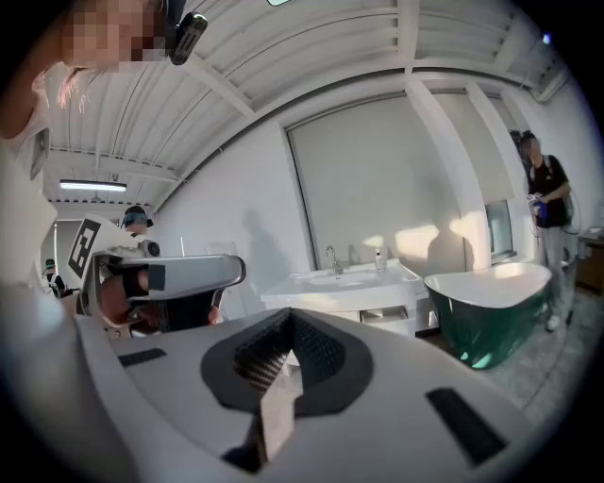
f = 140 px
<question>Estimate the camera's range to the spot at pixel (300, 193).</question>
<answer>1353 mm.</answer>
<question>how far between the spot at pixel (415, 252) and the sink near (343, 281)
If something is missing from the image, reply 'unknown'.</question>
<answer>699 mm.</answer>
<question>Let me know the depth of the spot at pixel (379, 248).</question>
<answer>1140 mm.</answer>
